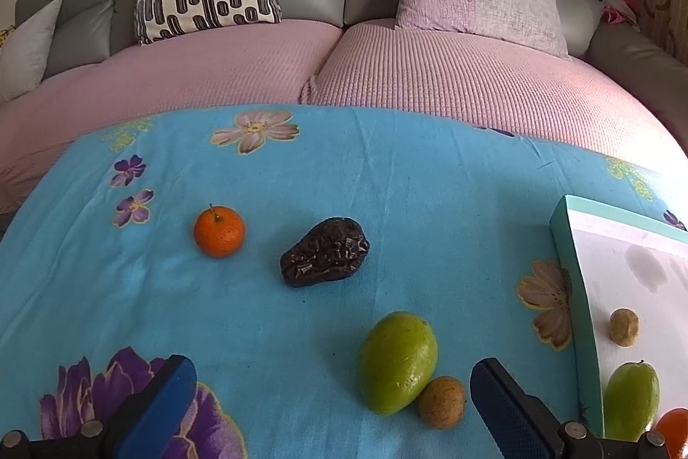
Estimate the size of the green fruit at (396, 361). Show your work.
True size ≈ 4.8 cm
Edge pixels: (366, 403), (425, 321)
Size in the image = √((425 − 366)² + (403 − 321)²) = 101 px
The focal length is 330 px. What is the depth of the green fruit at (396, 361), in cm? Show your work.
Distance from the camera = focal length × true size / size in the image = 330 × 4.8 / 101 = 15.7 cm
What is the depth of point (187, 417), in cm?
15.0
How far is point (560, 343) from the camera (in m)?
0.168
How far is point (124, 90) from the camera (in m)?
0.435
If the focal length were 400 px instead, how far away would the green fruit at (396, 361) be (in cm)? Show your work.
Distance from the camera = focal length × true size / size in the image = 400 × 4.8 / 101 = 19.0 cm
